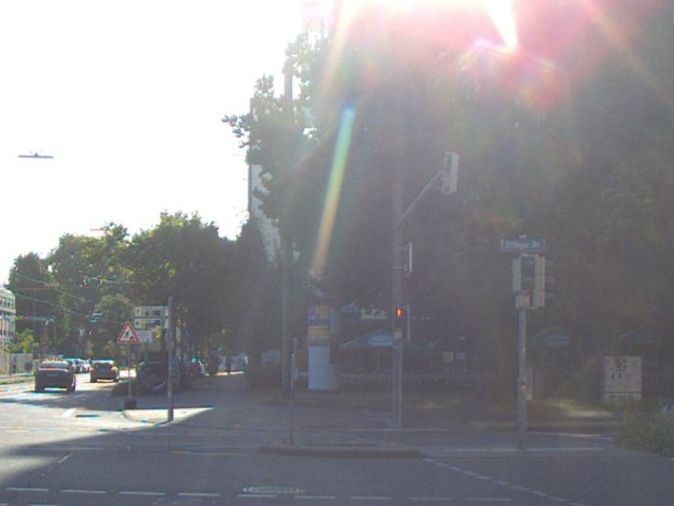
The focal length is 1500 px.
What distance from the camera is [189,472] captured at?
2096 centimetres

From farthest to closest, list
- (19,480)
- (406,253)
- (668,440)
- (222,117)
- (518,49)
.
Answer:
(222,117), (518,49), (406,253), (668,440), (19,480)

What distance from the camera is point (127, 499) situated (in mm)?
17011

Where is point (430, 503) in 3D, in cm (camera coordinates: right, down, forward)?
(108, 276, 1729)

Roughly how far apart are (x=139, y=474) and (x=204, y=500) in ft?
10.2

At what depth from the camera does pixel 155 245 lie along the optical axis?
77.1 meters

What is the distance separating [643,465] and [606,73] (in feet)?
81.0

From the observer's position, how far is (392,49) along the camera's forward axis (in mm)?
51122

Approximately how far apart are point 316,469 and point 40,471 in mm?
3995

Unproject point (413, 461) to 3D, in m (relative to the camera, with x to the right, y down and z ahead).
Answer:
(1.18, 3.04, 22.94)

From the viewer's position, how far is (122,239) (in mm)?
78834

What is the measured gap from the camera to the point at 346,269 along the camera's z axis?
45.9m

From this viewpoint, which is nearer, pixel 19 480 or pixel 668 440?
pixel 19 480

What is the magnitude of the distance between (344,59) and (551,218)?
1207cm

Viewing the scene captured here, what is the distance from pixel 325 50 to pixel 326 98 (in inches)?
95.4

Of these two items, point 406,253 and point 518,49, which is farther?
point 518,49

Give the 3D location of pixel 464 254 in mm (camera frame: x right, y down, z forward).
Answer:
(3781, 51, 45263)

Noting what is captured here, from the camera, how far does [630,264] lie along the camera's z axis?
4660cm

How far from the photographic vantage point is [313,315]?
66.6 m

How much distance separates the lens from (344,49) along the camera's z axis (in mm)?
51587

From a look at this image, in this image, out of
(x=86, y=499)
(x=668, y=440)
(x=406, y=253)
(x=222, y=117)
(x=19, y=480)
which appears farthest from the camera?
(x=222, y=117)

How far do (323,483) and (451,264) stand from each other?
25.4m

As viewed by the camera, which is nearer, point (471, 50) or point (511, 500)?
point (511, 500)
